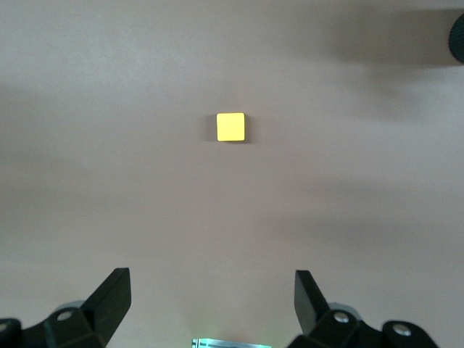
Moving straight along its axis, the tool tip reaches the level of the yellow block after 36.6 centimeters.
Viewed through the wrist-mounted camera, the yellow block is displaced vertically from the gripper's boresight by 11.2 centimeters up.
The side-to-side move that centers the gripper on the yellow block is 0.9 centimeters right.
